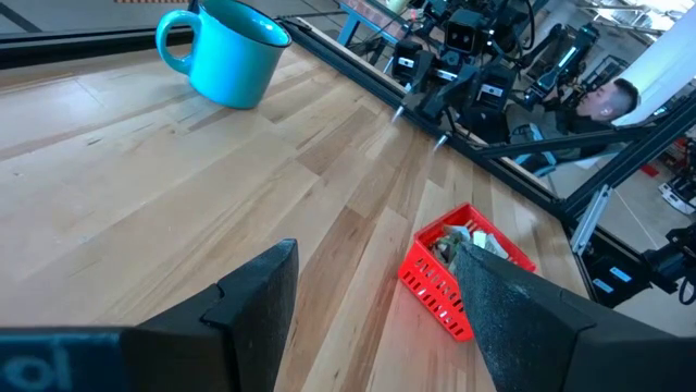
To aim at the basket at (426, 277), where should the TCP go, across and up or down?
Right: 6.3 centimetres / down: 13.2 centimetres.
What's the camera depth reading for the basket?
34.1 centimetres.
